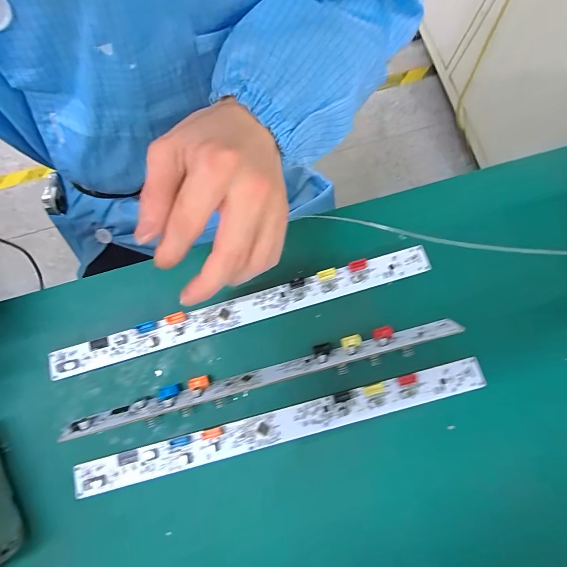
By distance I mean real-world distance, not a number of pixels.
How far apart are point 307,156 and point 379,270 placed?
0.341 ft

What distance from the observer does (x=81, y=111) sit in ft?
0.805

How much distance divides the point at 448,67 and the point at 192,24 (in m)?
1.057

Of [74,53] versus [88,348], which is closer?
[74,53]

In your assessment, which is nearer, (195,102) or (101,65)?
(101,65)

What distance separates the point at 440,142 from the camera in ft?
3.600

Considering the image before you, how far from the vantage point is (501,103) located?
846 millimetres

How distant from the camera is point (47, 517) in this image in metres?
0.244

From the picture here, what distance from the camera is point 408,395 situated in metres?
0.236

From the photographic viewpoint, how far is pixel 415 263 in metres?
0.259

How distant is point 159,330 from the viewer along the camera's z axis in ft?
0.822

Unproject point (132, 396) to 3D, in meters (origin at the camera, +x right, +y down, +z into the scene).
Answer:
(-0.113, 0.085, 0.251)

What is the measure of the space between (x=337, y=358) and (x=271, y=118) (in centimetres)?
17.1

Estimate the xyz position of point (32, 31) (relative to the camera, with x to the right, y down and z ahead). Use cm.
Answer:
(-14.5, -14.5, 19.3)

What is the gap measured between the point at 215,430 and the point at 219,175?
0.550 ft

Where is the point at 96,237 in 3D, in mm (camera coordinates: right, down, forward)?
(-244, -60, 439)

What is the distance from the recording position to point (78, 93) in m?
0.232

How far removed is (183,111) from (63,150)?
0.358ft

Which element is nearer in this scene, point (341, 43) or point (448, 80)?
point (341, 43)

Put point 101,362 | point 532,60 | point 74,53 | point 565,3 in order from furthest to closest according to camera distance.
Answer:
point 532,60, point 565,3, point 101,362, point 74,53

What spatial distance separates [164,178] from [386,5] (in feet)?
0.791

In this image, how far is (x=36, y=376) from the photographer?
0.263m

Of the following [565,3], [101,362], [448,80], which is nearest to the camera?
[101,362]
